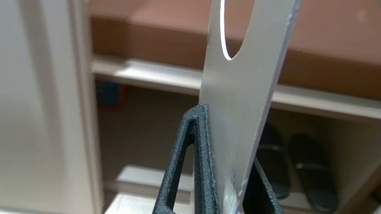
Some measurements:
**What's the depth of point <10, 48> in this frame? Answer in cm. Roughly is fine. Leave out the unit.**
53

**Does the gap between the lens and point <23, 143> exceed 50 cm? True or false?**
true

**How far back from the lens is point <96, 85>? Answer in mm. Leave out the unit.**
1029

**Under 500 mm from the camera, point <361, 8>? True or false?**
false

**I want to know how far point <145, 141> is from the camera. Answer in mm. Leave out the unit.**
1029

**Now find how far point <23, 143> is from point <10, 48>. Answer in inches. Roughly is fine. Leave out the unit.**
9

